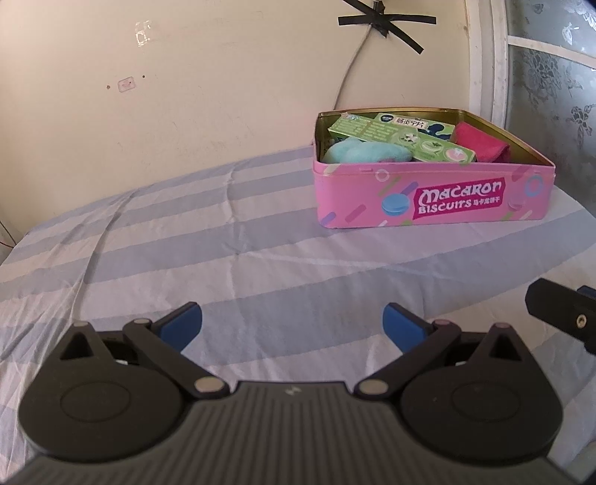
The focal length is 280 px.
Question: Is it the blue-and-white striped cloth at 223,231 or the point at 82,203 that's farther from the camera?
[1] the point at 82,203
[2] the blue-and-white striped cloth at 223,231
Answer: [1]

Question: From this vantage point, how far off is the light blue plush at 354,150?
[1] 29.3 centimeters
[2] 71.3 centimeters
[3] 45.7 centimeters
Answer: [1]

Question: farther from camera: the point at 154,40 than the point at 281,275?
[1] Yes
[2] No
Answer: [1]

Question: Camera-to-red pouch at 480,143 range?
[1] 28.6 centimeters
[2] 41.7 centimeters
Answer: [1]

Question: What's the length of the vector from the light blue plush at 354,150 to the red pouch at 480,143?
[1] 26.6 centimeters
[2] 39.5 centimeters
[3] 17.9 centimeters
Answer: [3]

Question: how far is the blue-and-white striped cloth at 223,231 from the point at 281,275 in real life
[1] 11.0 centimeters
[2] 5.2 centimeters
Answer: [1]

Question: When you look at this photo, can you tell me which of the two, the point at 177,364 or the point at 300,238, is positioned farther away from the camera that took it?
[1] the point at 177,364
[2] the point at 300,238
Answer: [2]

